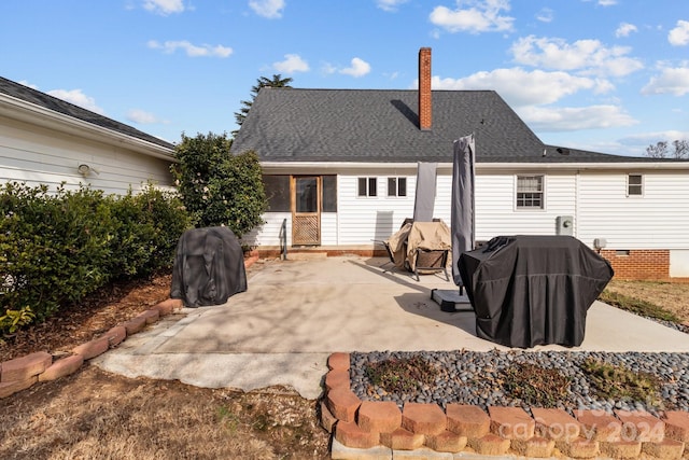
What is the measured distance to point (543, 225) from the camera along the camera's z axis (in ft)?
31.8

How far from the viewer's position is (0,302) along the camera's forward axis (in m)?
3.19

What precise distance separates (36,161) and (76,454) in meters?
4.62

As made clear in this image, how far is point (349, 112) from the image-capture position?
40.8 ft

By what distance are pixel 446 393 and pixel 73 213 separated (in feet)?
13.7

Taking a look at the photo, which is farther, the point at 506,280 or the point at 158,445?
the point at 506,280

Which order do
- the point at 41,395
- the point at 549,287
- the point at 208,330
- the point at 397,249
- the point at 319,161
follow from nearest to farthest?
the point at 41,395 → the point at 549,287 → the point at 208,330 → the point at 397,249 → the point at 319,161

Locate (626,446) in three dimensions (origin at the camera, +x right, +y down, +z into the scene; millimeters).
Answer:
(1688, 1297, 2023)

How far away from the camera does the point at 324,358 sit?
125 inches

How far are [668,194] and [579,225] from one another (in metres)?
2.53

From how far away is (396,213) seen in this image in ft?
31.4

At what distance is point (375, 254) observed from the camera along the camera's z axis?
961 centimetres

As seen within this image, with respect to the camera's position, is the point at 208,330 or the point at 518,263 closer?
the point at 518,263

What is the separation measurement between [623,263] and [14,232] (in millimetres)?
13028

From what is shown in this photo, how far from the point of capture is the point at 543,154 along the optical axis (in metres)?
9.84

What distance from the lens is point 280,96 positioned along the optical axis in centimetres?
1328

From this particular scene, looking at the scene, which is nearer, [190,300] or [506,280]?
[506,280]

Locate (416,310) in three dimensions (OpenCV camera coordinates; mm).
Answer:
(979, 1105, 4617)

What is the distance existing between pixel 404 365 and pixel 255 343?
1.61 metres

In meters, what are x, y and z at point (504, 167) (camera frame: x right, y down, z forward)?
(4.41, -1.72, 9.31)

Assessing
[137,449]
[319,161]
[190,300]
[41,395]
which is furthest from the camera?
[319,161]

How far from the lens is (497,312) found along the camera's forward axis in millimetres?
3389

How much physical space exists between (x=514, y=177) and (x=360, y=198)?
14.5 feet
